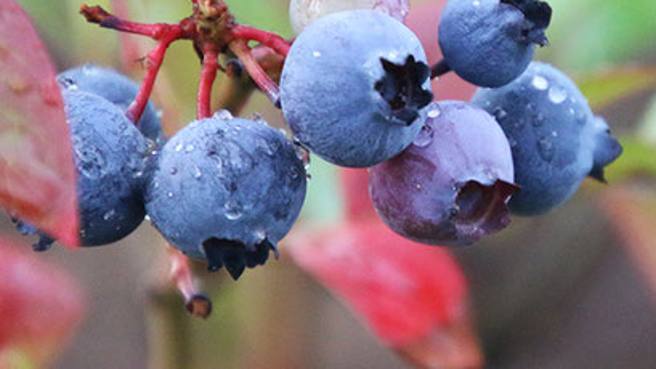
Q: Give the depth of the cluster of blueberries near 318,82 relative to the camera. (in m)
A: 0.118 meters.
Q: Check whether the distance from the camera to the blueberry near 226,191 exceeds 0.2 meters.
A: No.
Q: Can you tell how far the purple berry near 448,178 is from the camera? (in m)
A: 0.123 meters.
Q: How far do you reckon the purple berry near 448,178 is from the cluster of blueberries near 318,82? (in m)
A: 0.013 meters.
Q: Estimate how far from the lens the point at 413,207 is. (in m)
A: 0.124 meters.
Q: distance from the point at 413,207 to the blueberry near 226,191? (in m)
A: 0.015 meters.
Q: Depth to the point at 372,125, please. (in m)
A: 0.119 meters.
